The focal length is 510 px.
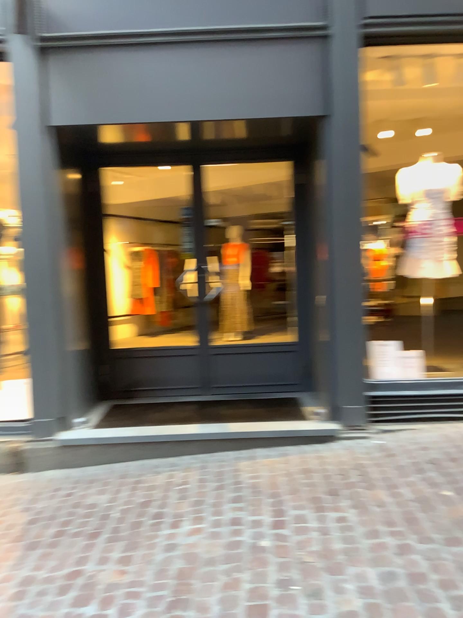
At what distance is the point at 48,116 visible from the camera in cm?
368

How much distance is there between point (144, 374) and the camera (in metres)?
4.72

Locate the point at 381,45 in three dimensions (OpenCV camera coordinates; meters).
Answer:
(1.10, -1.87, 3.73)

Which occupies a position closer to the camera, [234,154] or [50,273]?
[50,273]

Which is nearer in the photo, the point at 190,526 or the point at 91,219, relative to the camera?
the point at 190,526

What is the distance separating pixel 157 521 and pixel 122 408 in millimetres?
1773

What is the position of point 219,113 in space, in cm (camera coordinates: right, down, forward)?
(-8, -134, 364)

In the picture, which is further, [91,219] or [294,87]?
[91,219]

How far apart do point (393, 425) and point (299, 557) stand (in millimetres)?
1719

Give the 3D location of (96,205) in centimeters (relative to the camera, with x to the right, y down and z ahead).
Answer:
(-121, -88, 463)

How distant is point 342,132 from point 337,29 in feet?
2.31

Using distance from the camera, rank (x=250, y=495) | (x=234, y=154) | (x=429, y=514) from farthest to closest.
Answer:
(x=234, y=154) > (x=250, y=495) > (x=429, y=514)

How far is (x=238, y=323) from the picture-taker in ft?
15.5

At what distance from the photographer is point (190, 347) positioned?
470cm

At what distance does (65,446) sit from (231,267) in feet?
6.71

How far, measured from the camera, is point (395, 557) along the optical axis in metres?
2.21

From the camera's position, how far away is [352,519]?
2.56m

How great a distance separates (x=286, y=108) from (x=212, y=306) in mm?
1860

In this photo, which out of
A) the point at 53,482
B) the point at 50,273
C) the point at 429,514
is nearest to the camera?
the point at 429,514

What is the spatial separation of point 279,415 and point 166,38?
2896 mm

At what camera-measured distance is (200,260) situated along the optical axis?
4.66m

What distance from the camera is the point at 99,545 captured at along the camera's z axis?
2.56 m

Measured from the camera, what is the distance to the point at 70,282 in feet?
12.8
